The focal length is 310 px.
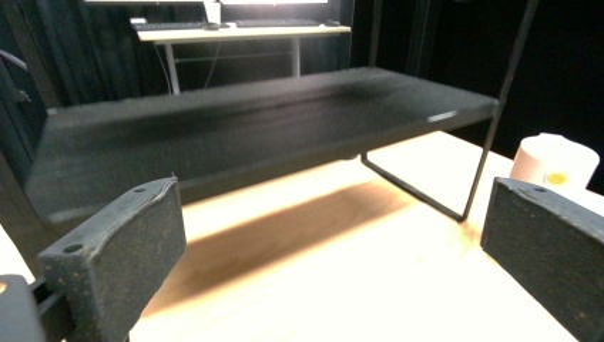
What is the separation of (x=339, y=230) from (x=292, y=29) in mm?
1466

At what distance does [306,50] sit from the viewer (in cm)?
222.4

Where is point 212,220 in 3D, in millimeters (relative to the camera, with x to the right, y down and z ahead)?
(-113, 61, 391)

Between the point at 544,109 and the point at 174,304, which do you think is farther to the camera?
the point at 544,109

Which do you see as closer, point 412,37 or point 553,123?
point 553,123

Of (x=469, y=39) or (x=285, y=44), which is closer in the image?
(x=469, y=39)

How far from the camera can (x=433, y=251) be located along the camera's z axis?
343 mm

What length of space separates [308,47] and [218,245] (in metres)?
2.11

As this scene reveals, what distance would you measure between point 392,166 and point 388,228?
17.0 centimetres

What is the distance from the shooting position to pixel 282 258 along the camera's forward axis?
1.095 feet

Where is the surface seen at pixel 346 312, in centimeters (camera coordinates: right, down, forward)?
(4.0, 12.5, 27.4)

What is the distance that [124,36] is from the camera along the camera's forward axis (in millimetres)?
1834

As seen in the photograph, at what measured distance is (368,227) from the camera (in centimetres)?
37.9

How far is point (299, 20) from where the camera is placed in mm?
1901

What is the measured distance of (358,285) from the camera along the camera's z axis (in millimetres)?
300

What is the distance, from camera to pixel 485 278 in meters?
0.31

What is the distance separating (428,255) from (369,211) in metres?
0.10

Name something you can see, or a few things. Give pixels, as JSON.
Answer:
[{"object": "white cap", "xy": [554, 161]}]
